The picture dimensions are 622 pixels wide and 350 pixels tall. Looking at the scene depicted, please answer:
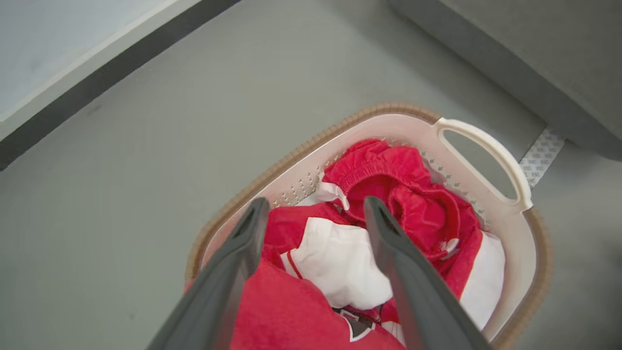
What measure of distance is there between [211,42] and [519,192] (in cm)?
56.6

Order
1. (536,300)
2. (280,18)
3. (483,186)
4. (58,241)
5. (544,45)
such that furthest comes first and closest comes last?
1. (280,18)
2. (58,241)
3. (544,45)
4. (483,186)
5. (536,300)

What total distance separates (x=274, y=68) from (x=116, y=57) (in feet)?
0.936

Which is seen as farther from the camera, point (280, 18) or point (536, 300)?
point (280, 18)

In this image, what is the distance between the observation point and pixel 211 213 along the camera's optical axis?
37.4 centimetres

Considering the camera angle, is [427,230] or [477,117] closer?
[427,230]

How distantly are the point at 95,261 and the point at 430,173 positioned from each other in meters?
0.505

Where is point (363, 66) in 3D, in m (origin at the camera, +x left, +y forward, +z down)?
(-0.101, 0.450, -0.228)

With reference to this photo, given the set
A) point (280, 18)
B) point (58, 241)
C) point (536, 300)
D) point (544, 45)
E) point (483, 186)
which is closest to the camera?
point (536, 300)

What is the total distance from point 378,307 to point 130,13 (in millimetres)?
580

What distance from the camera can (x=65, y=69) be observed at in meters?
0.372

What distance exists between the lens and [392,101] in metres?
0.424

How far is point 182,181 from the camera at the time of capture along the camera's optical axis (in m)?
0.393

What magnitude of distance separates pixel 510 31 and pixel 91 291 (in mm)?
703

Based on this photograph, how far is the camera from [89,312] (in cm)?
33.4

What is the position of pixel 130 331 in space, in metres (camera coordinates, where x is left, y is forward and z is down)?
(0.260, 0.326, 0.211)

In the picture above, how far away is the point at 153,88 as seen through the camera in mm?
449

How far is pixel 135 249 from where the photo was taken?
361mm

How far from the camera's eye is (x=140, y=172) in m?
0.399

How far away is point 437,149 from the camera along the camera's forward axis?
258 millimetres

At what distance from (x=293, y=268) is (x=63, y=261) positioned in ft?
1.323

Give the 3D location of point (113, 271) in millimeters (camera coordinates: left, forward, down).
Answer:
(303, 351, 132)

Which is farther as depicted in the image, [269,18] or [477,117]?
[269,18]
